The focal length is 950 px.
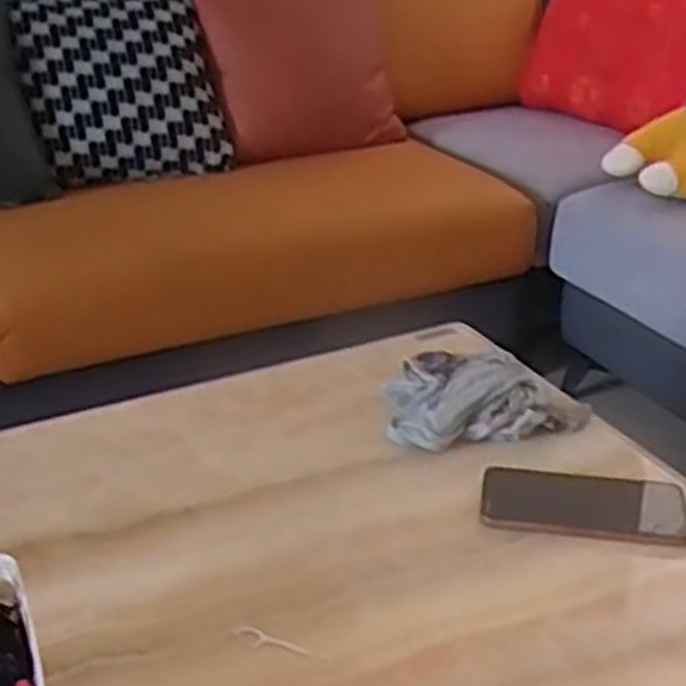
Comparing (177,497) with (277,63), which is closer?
(177,497)

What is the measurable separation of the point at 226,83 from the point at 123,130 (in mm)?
231

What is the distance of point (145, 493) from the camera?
2.759 ft

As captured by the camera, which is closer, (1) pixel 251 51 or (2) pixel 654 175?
(2) pixel 654 175

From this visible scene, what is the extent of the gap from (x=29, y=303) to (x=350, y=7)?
99.2cm

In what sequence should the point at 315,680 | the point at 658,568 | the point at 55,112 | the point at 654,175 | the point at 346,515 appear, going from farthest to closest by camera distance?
the point at 55,112 > the point at 654,175 > the point at 346,515 > the point at 658,568 > the point at 315,680

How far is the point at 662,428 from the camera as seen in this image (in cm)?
175.0

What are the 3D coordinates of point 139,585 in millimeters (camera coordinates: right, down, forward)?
(-155, 185, 714)

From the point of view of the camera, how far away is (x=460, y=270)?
1.705 metres

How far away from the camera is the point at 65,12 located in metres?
1.889

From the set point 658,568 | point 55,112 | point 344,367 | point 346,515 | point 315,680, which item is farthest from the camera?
point 55,112

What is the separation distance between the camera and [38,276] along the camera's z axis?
4.657 feet

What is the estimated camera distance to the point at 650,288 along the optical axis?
1450mm

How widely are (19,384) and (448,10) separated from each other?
4.684 ft

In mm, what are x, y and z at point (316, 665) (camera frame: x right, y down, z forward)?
(-18, 219, 641)

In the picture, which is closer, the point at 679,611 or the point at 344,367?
the point at 679,611

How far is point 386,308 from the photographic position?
170.7 centimetres

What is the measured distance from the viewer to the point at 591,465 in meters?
0.865

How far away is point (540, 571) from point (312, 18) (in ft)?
4.938

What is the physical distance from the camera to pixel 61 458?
0.847 meters

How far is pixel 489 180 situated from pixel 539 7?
83.1cm

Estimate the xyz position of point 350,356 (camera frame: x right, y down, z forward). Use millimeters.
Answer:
(8, 15, 1063)

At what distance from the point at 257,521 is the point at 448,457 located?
7.44 inches
